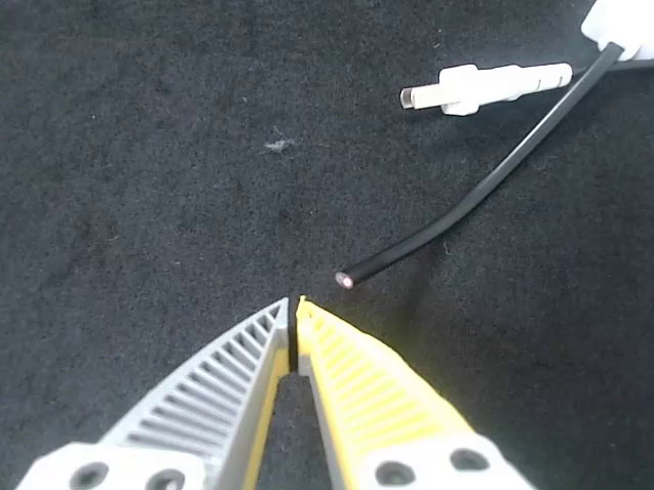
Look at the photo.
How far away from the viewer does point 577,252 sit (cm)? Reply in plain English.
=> That's 14.9cm.
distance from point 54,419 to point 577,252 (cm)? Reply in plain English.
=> Approximately 17.2cm.
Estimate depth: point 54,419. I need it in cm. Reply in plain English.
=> Around 14.6cm.
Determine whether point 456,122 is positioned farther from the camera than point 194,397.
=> yes
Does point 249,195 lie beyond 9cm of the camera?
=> yes
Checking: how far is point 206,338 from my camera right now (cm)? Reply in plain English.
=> I'd say 14.9cm.
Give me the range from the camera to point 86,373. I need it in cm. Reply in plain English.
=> Close to 14.9cm.
